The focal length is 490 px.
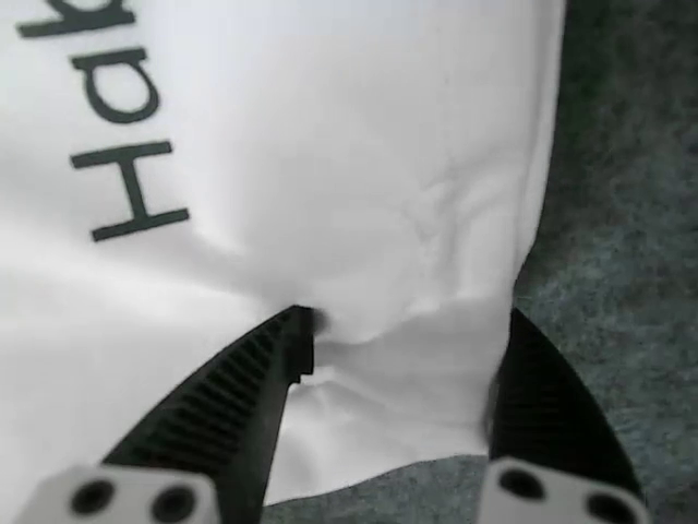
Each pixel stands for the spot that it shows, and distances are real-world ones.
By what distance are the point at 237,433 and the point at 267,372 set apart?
18 mm

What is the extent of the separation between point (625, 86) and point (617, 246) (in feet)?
0.123

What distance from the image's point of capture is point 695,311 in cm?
12.8

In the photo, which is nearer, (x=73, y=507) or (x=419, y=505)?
(x=73, y=507)

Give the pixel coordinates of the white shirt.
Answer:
[327, 142]

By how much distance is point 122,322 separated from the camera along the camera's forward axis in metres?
0.130

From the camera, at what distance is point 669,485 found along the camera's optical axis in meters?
0.166

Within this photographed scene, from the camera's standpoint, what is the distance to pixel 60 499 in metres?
0.073

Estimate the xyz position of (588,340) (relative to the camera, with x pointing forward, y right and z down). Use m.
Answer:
(0.133, 0.066, 0.023)

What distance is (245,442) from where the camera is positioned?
0.293ft

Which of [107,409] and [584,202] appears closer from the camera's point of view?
[584,202]

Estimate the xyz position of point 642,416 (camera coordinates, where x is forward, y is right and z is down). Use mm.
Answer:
(148, 90, 48)

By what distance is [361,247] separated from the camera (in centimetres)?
12.0

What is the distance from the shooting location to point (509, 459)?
0.264ft

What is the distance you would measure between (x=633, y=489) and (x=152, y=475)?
0.073 metres

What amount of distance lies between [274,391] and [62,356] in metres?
0.064

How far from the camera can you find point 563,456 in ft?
0.264

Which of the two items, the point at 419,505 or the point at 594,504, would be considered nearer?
the point at 594,504
